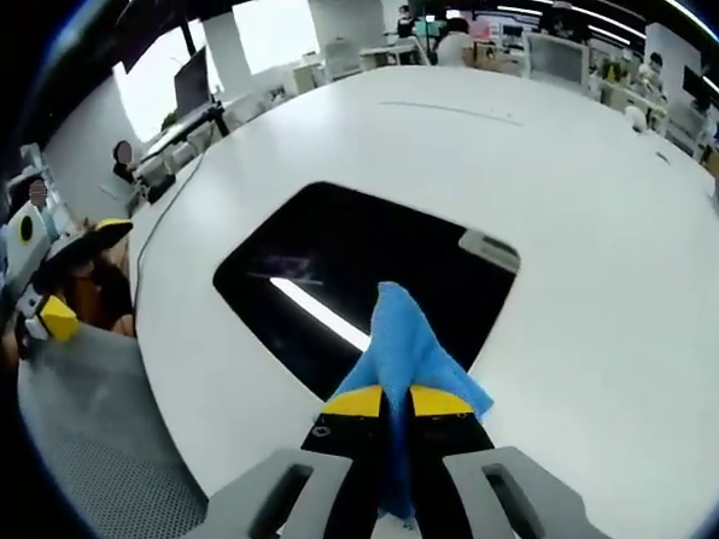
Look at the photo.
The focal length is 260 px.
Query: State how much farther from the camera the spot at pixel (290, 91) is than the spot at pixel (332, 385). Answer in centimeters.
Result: 361.4
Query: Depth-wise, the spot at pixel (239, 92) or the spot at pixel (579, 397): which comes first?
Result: spot at pixel (579, 397)
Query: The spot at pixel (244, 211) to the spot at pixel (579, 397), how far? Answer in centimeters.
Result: 36.1
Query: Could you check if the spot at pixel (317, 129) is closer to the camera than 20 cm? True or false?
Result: False
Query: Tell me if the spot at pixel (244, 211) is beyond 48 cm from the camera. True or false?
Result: False
